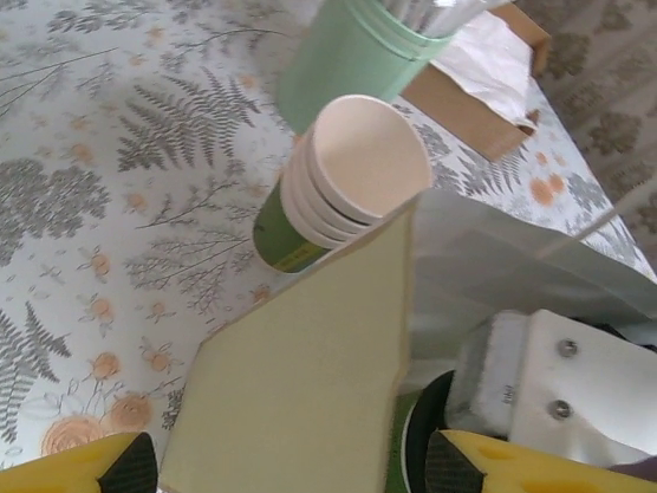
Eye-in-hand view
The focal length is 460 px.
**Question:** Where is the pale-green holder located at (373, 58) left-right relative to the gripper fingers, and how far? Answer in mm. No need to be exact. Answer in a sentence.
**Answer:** I need to move sideways to line up with the pale-green holder located at (373, 58), and the move is 70 millimetres to the right.

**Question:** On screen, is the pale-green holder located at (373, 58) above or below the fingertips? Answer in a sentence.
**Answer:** The pale-green holder located at (373, 58) appears above the fingertips in the photo.

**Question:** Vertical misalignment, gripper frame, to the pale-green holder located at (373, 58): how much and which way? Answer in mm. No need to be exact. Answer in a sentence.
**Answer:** The up/down move of the end effector in its own frame that lines it up with the pale-green holder located at (373, 58) is 75 millimetres up.

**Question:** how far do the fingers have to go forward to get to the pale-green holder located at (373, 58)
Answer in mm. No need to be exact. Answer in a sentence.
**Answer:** For the fingertips to be even with the pale-green holder located at (373, 58), the arm must advance 343 millimetres.

